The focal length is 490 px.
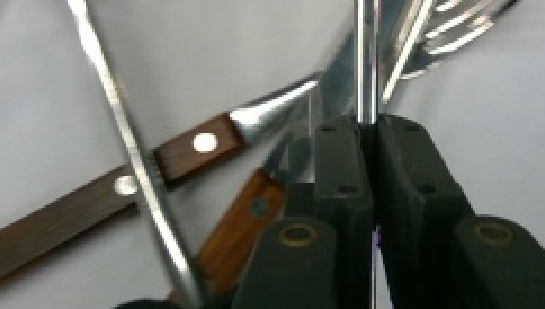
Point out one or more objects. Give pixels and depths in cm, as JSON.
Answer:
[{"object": "wooden-handled knife", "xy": [91, 199], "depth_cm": 15.7}]

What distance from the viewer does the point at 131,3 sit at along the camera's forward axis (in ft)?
0.56

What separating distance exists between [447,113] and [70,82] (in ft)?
0.41

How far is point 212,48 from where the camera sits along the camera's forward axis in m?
0.17

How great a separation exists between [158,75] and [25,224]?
60 mm

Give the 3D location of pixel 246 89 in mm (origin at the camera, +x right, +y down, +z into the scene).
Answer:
(-8, -22, 162)

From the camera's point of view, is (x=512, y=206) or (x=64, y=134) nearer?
(x=512, y=206)

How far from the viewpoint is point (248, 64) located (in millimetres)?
162

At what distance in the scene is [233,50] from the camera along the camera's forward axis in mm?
164

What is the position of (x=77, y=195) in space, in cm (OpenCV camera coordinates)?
(-5.9, 1.2, 15.8)

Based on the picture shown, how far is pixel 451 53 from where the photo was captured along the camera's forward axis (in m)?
0.15

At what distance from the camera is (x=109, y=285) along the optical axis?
0.526 feet

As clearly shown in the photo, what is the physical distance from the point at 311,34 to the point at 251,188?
55mm

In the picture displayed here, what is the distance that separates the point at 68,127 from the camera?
16.8 centimetres

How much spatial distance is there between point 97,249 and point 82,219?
1.1cm

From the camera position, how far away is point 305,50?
161mm
